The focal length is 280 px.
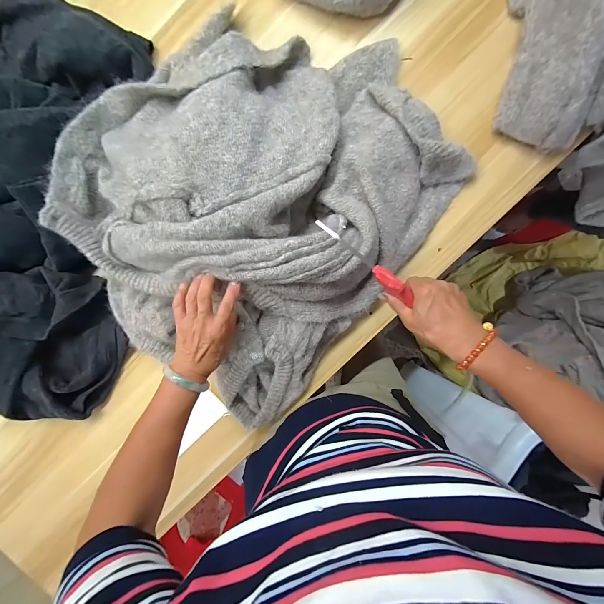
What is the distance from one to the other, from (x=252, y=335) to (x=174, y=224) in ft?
0.685

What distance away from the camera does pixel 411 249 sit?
52.2 centimetres

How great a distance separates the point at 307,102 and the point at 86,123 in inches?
14.02

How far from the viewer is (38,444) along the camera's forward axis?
22.86 inches

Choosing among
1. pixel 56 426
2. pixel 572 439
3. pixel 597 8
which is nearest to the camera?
pixel 572 439

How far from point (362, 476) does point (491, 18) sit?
0.770m

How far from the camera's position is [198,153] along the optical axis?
39.9 centimetres

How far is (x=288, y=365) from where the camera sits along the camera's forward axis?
1.670 feet

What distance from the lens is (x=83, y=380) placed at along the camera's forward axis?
524 millimetres

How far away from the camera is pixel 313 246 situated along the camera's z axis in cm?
40.3

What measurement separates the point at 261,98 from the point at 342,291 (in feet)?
1.098

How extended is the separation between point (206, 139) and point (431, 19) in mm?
476

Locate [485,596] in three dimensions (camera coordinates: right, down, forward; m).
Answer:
(0.095, 0.152, 0.140)

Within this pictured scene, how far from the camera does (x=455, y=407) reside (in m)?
0.637

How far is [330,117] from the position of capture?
449mm

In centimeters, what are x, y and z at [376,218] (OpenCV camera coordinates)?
(12.0, -13.3, 45.3)

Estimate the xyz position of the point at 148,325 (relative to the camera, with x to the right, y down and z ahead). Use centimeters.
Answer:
(-27.0, 4.2, 49.2)

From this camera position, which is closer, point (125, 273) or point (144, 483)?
point (144, 483)

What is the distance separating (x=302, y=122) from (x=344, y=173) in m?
0.104

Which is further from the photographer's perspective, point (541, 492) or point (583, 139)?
point (541, 492)

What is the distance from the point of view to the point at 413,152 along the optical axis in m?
0.471

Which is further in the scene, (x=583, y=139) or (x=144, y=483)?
(x=583, y=139)

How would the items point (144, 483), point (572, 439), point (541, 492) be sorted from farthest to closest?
1. point (541, 492)
2. point (144, 483)
3. point (572, 439)
